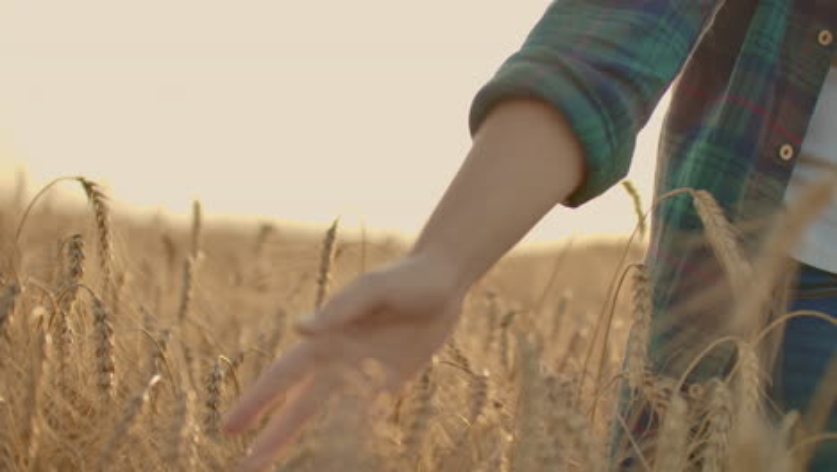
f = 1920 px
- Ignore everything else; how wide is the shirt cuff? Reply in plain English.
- 0.4 feet or so.
